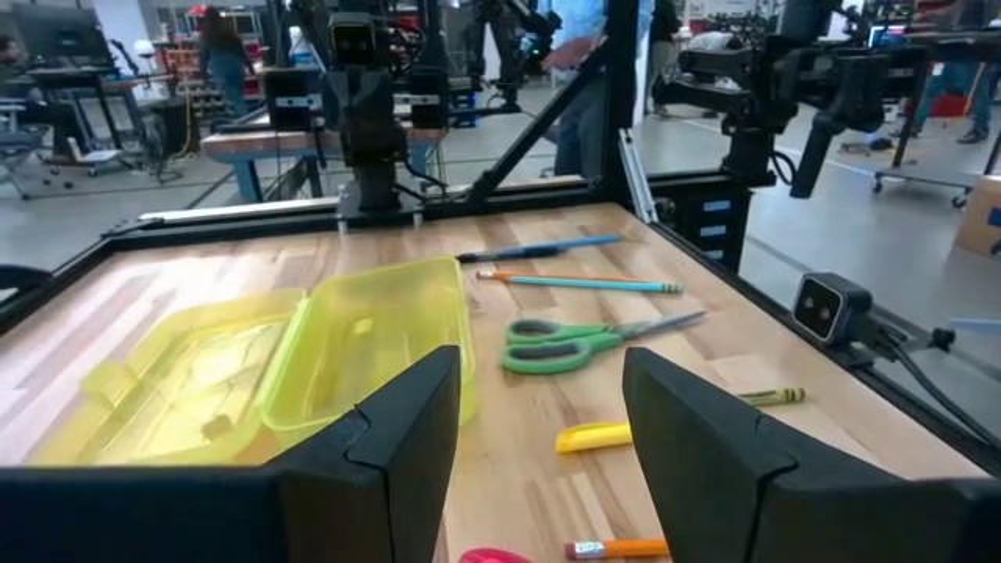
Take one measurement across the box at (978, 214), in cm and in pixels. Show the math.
True span: about 34.3 cm
Opposite edges: (978, 183), (978, 252)
Span in pixels = 252 - 183 = 69 px
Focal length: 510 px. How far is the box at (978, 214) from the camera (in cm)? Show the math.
Depth = focal length * true span / span in pixels = 510 * 34.3 / 69 = 253.5 cm
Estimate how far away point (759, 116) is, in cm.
76.4
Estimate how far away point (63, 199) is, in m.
4.060
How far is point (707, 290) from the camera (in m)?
0.518
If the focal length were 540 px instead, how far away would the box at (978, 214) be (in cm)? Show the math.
Depth = focal length * true span / span in pixels = 540 * 34.3 / 69 = 268.4 cm
